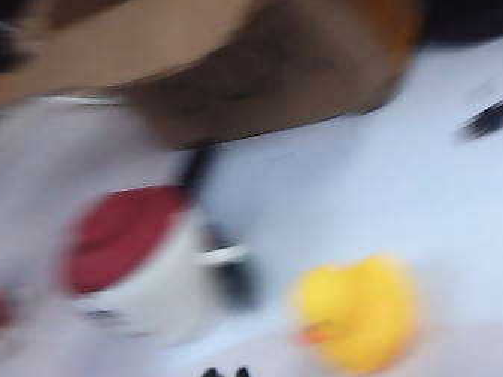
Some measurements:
What's the straight distance from the small yellow duck at (x=360, y=315) over to the brown paper box at (x=244, y=20) (inches)? Leave out the unit.
Answer: 5.7
I'm wondering whether the small yellow duck at (x=360, y=315) is less wide than 1.1 inches. Write 1 for yes and 0 for no.
Answer: 0
Between the brown paper box at (x=244, y=20) and the small yellow duck at (x=360, y=315), which is at greater depth?
Answer: brown paper box
